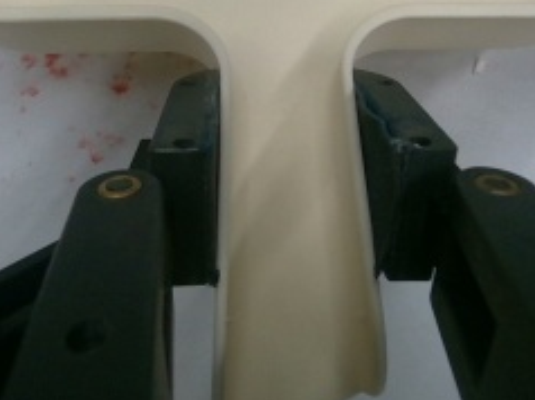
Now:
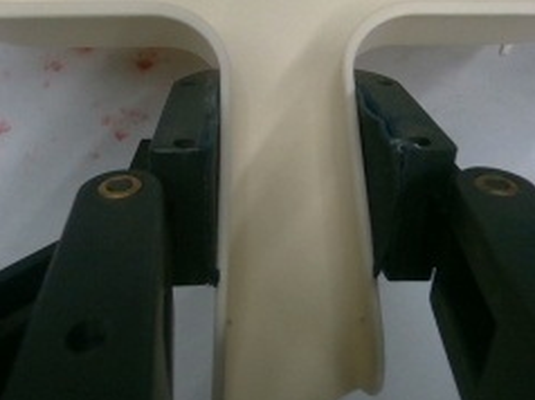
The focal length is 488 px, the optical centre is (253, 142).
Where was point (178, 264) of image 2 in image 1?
on the gripper
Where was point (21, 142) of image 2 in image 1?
out of view
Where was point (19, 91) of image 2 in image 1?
out of view
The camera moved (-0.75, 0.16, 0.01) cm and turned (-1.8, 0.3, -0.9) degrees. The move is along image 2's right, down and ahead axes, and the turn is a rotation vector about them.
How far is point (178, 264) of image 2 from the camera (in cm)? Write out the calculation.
Match in image 1: it moves with the camera, so can't triangulate
Depth ≈ 8.1 cm
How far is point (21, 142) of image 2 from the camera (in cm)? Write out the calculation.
Match in image 1: out of view, so can't triangulate
Depth ≈ 13.7 cm
